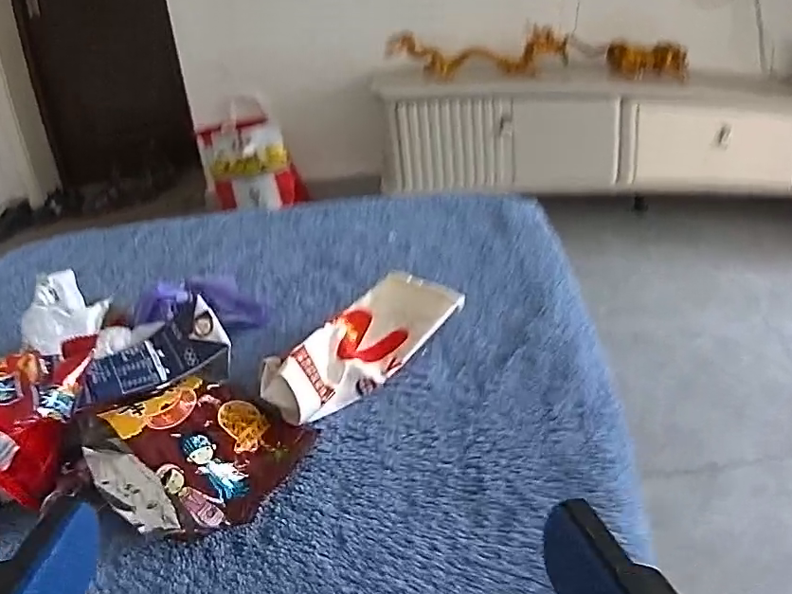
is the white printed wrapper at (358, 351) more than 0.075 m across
No
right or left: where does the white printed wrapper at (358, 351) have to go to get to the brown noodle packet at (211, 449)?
left
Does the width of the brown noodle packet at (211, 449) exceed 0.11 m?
No
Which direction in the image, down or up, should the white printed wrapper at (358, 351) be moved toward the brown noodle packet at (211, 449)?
down
